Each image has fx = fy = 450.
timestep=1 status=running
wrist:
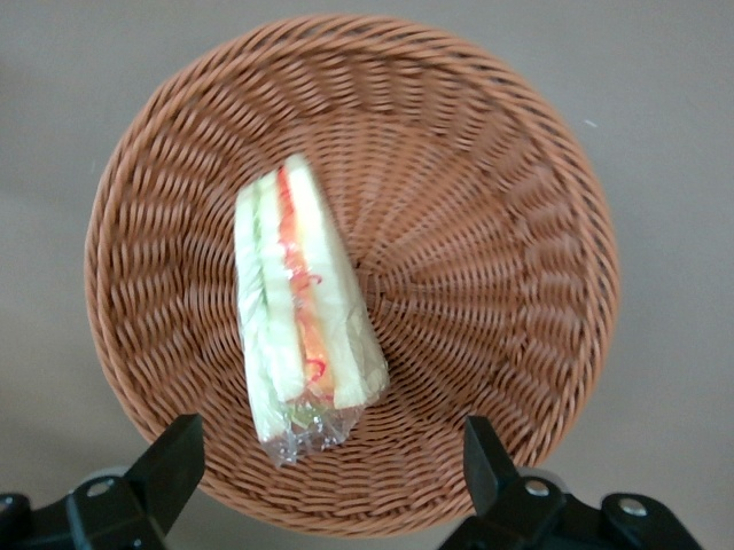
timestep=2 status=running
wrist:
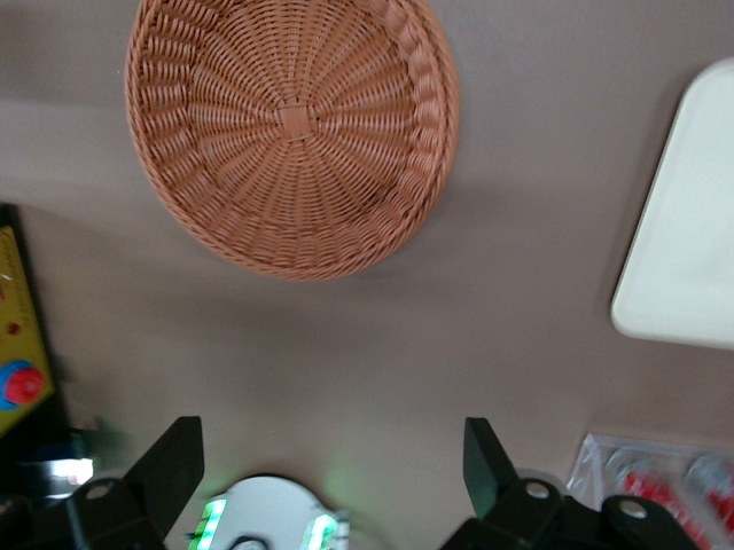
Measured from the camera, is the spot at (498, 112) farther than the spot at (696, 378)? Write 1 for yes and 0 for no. 0
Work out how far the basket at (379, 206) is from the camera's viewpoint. 444 millimetres
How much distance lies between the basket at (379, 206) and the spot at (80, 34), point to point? 329 millimetres
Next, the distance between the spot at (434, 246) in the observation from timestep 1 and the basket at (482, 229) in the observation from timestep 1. 31 millimetres
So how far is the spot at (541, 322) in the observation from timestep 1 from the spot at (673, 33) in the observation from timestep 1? 189 millimetres
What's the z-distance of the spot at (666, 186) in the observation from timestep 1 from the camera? 280 millimetres
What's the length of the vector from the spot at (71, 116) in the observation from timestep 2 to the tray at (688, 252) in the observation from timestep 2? 646 millimetres
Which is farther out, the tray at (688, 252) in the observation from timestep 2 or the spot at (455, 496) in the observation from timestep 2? the spot at (455, 496) in the observation from timestep 2
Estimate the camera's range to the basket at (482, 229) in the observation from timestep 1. 272 millimetres
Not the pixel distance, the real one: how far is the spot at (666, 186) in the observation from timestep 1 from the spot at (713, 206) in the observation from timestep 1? 33 millimetres
